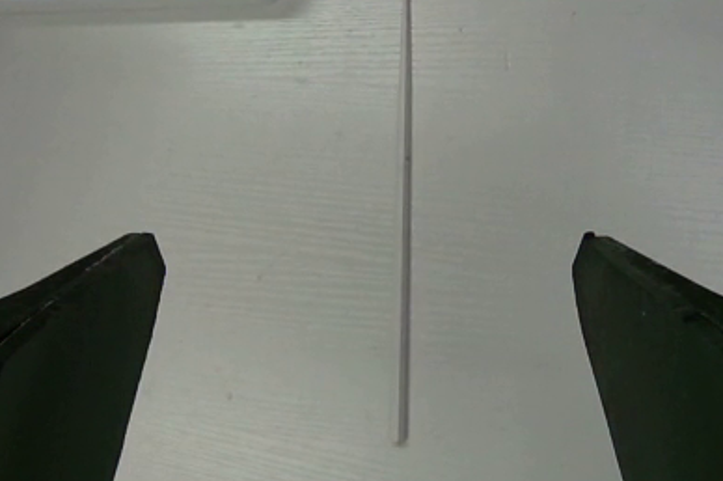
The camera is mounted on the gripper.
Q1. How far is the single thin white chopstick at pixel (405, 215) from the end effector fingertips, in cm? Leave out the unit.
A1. 23.3

